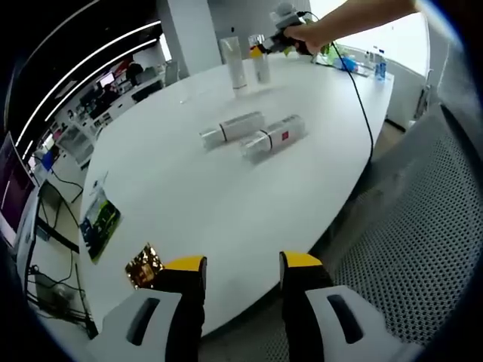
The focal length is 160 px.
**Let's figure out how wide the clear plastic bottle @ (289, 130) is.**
approx. 36 millimeters

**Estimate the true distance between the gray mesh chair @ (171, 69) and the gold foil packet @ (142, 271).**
approx. 2219 millimeters

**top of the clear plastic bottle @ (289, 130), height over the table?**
approx. 31 millimeters

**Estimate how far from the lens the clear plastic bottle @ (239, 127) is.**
approx. 270 millimeters

